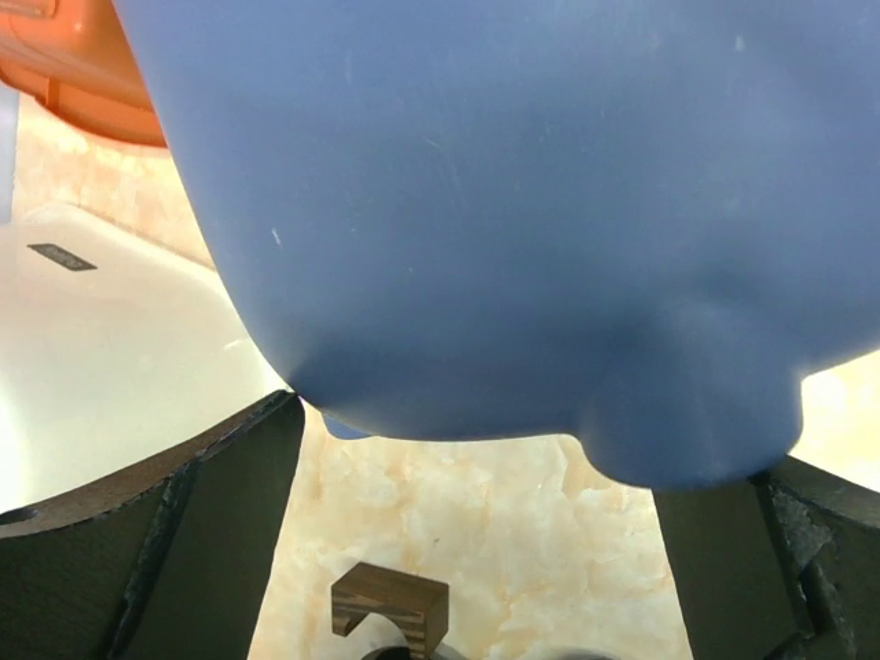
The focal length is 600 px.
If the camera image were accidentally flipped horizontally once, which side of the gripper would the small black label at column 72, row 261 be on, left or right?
right
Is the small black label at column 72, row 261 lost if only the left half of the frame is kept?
no
